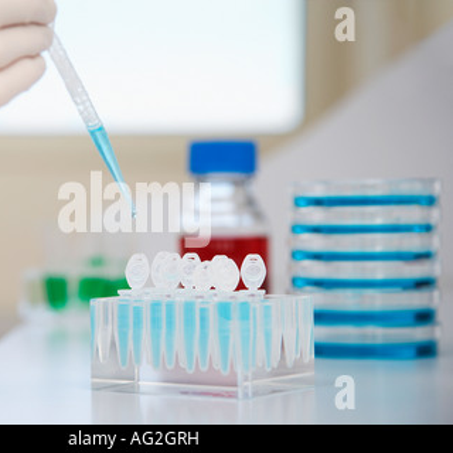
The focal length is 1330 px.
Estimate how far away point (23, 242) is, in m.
1.458
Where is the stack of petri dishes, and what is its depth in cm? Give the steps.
Pixel: (368, 265)
Opposite edges: (353, 181), (385, 357)
Span in pixels = √((385 - 353)² + (357 - 181)²) = 179 px
Physical span ≈ 11.5 cm
Distance = focal length · physical span / span in pixels = 1330 · 11.5 / 179 = 85.4 cm
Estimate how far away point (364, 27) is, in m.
1.420
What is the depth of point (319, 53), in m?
1.454
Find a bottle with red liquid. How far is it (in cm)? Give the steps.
Pixel: (230, 201)
Opposite edges: (218, 142), (242, 288)
Span in pixels = √((242 - 218)² + (288 - 142)²) = 148 px
Physical span ≈ 10.4 cm
Distance = focal length · physical span / span in pixels = 1330 · 10.4 / 148 = 93.5 cm
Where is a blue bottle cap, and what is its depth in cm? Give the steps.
Pixel: (222, 157)
Opposite edges: (190, 157), (255, 157)
Span in pixels = 255 - 190 = 65 px
Physical span ≈ 4.4 cm
Distance = focal length · physical span / span in pixels = 1330 · 4.4 / 65 = 90.0 cm
